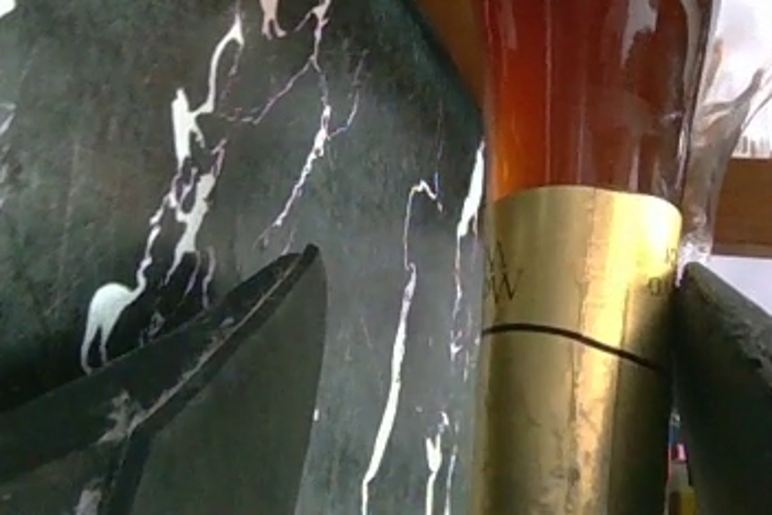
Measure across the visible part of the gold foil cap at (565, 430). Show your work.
True size: about 2.5 cm
Edge pixels: (478, 424), (667, 437)
Size in pixels = sqrt((667 - 478)^2 + (437 - 424)^2) = 189 px
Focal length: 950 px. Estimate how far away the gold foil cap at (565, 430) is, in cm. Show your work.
Distance = focal length * true size / size in pixels = 950 * 2.5 / 189 = 12.6 cm
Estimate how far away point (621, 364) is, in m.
0.125
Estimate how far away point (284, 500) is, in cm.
12.6
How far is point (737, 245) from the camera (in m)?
0.293
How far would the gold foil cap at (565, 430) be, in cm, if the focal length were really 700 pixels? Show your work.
Distance = focal length * true size / size in pixels = 700 * 2.5 / 189 = 9.3 cm
